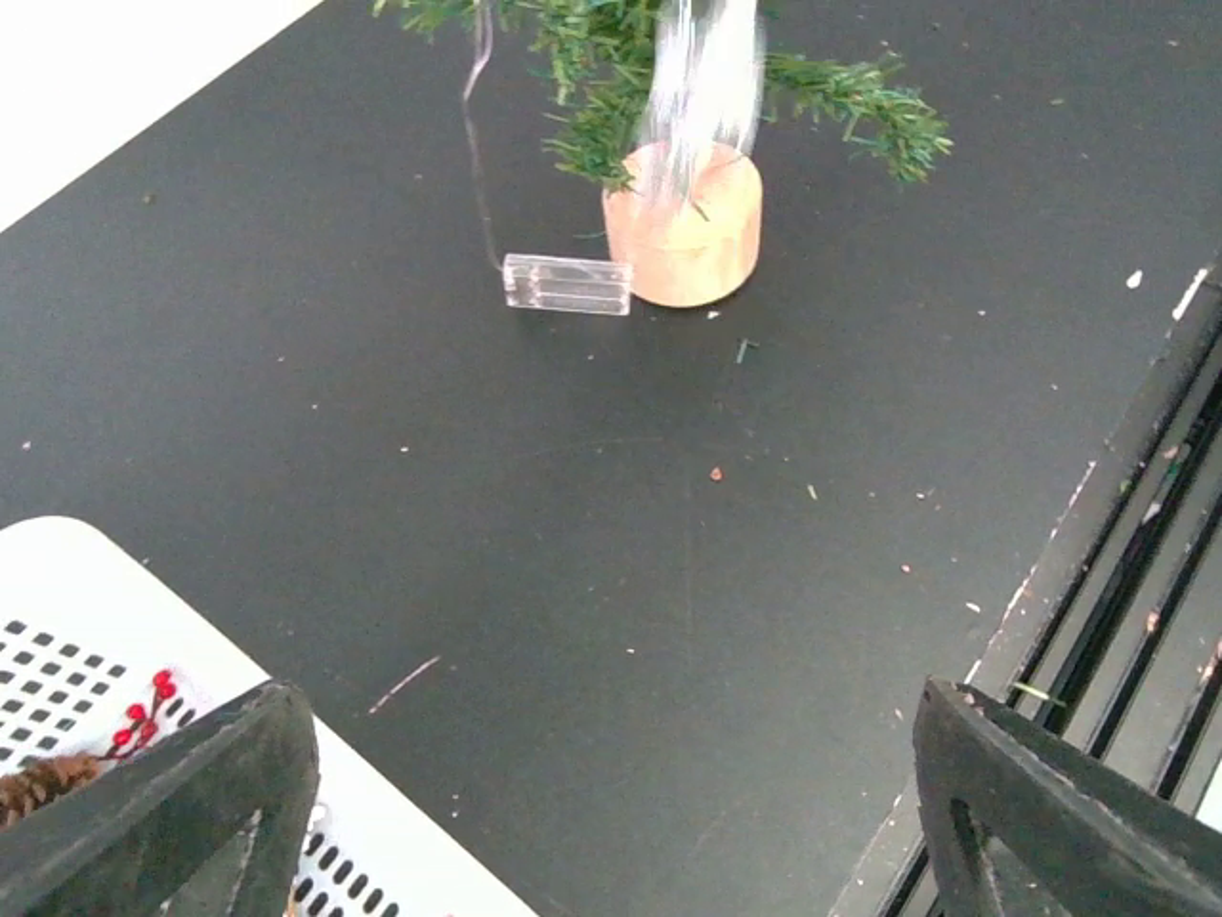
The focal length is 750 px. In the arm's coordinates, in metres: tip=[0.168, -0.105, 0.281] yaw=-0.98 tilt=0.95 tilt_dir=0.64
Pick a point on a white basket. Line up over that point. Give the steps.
White basket: pixel (90, 621)
Spot straight below the gripper: (669, 830)
Offset right in the picture: about -0.267 m
Offset up in the picture: about 0.084 m
Picture right, in the arm's axes = (cos(yaw), sin(yaw)) = (cos(-0.98), sin(-0.98)) = (0.557, -0.830)
Picture up, in the arm's axes = (-sin(yaw), cos(yaw)) = (0.830, 0.557)
Move = offset right * picture right + offset up * picture up = -0.267 * (0.557, -0.830) + 0.084 * (0.830, 0.557) = (-0.079, 0.268) m
Target = tip + move = (0.168, -0.105) + (-0.079, 0.268) = (0.089, 0.163) m
Length of the move = sqrt((-0.079)^2 + 0.268^2) = 0.279 m
Lined up before the move (within 0.02 m)? 0.279 >= 0.02, so no
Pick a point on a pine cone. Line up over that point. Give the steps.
Pine cone: pixel (48, 778)
Spot straight below the gripper: (669, 830)
Offset right in the picture: about -0.278 m
Offset up in the picture: about 0.018 m
Picture right, in the arm's axes = (cos(yaw), sin(yaw)) = (cos(-0.98), sin(-0.98)) = (0.557, -0.830)
Picture up, in the arm's axes = (-sin(yaw), cos(yaw)) = (0.830, 0.557)
Move = offset right * picture right + offset up * picture up = -0.278 * (0.557, -0.830) + 0.018 * (0.830, 0.557) = (-0.140, 0.241) m
Target = tip + move = (0.168, -0.105) + (-0.140, 0.241) = (0.028, 0.136) m
Length of the move = sqrt((-0.140)^2 + 0.241^2) = 0.279 m
Lined up before the move (within 0.02 m)? 0.279 >= 0.02, so no
